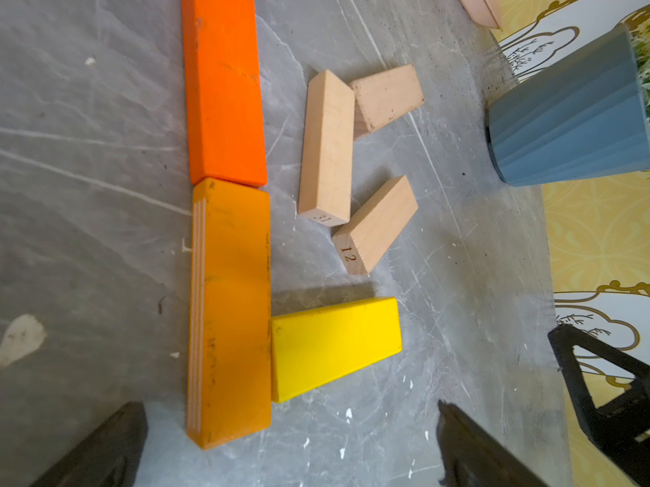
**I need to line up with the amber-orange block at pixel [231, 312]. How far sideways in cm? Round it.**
Roughly 2 centimetres to the left for the amber-orange block at pixel [231, 312].

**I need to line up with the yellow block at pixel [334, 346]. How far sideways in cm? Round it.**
Roughly 2 centimetres to the right for the yellow block at pixel [334, 346].

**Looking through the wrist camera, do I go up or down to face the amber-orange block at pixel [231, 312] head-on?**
The answer is up.

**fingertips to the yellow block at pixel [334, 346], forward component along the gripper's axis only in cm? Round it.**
4 centimetres in the pointing direction.

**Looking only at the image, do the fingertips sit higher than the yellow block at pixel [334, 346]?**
No.

